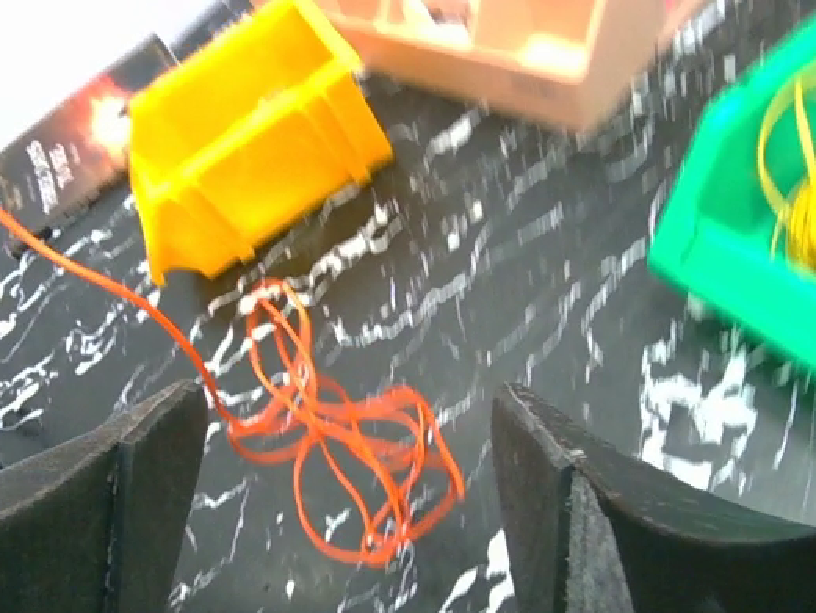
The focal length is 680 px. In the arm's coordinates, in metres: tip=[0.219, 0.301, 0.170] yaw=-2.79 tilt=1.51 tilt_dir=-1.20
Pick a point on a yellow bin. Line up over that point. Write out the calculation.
Yellow bin: at (248, 129)
Where the gripper would land: (536, 578)
Error right in the picture ≈ -0.104 m
Error up in the picture ≈ 0.237 m
Picture right, in the arm's axes = (cos(yaw), sin(yaw)) = (cos(-2.79), sin(-2.79)) = (-0.939, -0.344)
Picture up, in the arm's axes = (-sin(yaw), cos(yaw)) = (0.344, -0.939)
Move = error right × picture right + error up × picture up = -0.104 × (-0.939, -0.344) + 0.237 × (0.344, -0.939) = (0.179, -0.187) m
Goal = tip + move = (0.219, 0.301) + (0.179, -0.187) = (0.398, 0.114) m
Distance to move = √(0.179² + (-0.187)²) = 0.259 m
Lined up to begin with (within 0.02 m)? 0.259 ≥ 0.02, so no
